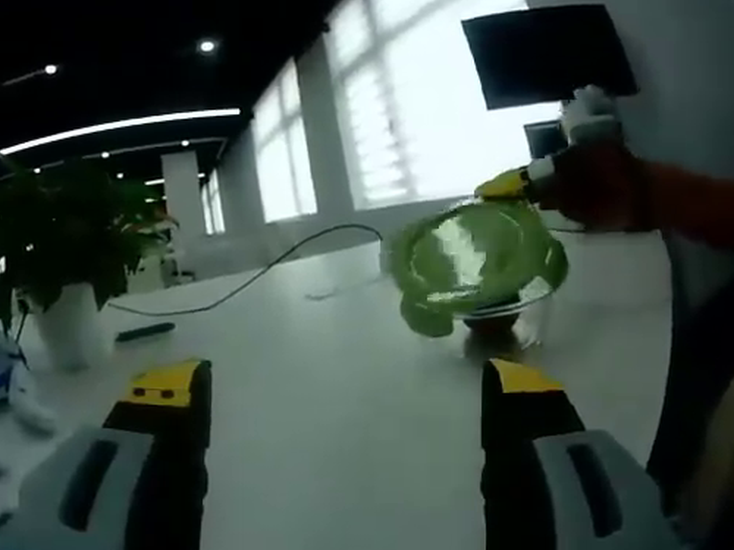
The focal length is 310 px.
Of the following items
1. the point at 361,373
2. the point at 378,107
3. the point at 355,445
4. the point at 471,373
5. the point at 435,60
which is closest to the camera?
the point at 355,445

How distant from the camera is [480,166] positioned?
1.48 m

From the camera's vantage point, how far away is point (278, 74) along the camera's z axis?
2989mm

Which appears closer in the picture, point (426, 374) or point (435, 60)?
point (426, 374)

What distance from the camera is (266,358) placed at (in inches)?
14.17

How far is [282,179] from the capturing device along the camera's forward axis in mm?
3451

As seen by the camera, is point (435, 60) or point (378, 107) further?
point (378, 107)

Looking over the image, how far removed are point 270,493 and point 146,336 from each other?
42.9 cm

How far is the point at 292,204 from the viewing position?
337.8 cm

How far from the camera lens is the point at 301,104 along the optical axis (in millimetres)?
2739

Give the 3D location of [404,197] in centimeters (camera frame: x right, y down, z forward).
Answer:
(25.1, -50.9, 199.7)

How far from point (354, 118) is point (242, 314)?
207.4cm

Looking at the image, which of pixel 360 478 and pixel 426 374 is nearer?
pixel 360 478

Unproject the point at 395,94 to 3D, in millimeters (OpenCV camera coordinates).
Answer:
(208, -1180, 1797)

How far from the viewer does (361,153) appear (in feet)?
7.30

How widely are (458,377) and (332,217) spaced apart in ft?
8.45

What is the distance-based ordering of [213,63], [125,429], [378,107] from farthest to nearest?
1. [213,63]
2. [378,107]
3. [125,429]

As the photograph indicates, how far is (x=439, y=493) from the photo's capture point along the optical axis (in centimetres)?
14.3

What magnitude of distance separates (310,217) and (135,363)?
281.8cm

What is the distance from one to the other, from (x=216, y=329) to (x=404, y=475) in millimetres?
426

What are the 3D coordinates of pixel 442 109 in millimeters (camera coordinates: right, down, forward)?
(451, -932, 1559)

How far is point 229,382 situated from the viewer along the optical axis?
11.97 inches

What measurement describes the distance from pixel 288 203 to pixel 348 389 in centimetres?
342.6
